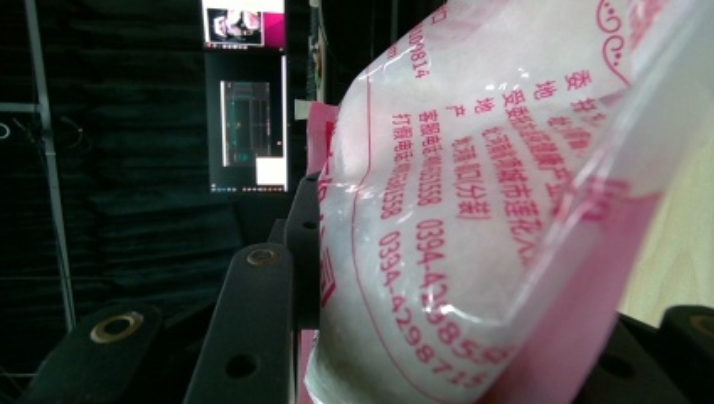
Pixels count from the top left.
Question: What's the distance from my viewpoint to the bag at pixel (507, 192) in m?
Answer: 0.07 m

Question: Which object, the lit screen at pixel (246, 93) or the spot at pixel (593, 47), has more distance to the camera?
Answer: the lit screen at pixel (246, 93)

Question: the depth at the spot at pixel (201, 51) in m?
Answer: 2.23 m

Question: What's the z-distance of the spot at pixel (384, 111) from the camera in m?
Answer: 0.10 m

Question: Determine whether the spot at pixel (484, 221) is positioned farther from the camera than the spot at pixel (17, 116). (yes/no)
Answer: no

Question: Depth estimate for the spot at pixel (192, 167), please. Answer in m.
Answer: 2.36 m

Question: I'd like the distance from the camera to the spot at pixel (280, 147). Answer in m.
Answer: 2.02 m

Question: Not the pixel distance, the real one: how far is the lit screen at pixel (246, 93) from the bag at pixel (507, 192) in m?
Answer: 2.07 m

